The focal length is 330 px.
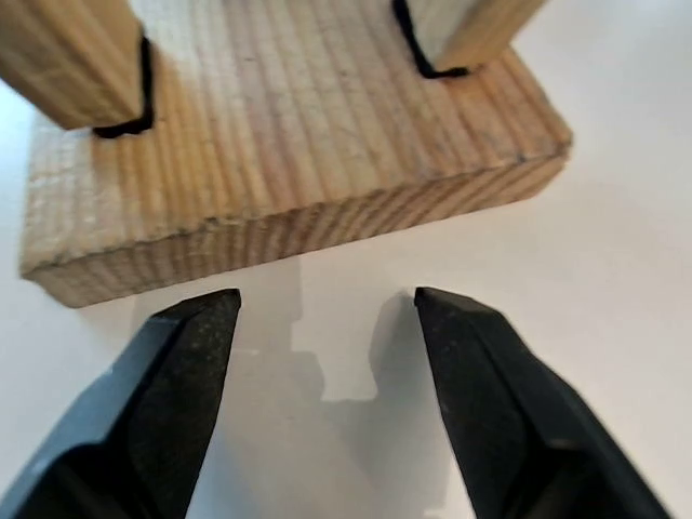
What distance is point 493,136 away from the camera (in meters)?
0.103

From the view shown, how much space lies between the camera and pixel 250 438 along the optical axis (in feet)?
0.310

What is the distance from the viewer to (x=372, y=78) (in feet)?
0.359

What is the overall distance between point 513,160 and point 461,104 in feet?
0.083

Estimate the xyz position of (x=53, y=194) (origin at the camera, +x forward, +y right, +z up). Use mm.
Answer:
(92, -81, 24)

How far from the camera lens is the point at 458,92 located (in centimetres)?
10.8

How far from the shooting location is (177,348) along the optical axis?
0.219 feet

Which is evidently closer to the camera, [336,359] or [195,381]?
[195,381]

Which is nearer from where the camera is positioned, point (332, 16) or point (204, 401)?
point (204, 401)

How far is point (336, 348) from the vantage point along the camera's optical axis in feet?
0.342

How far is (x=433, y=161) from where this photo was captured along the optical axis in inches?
3.88

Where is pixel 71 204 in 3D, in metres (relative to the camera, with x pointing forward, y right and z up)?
(0.090, -0.074, 0.020)

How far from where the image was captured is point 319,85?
0.352 ft

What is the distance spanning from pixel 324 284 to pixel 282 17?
0.320 ft

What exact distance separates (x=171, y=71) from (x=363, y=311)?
101 millimetres

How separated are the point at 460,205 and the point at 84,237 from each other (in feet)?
0.374

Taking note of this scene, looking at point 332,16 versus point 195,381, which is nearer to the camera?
point 195,381

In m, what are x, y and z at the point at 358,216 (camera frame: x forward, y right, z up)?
(0.104, 0.006, 0.019)

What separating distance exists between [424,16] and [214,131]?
7.4 centimetres

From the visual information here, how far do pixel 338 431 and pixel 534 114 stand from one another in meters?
0.117

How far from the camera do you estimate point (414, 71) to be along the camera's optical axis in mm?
111
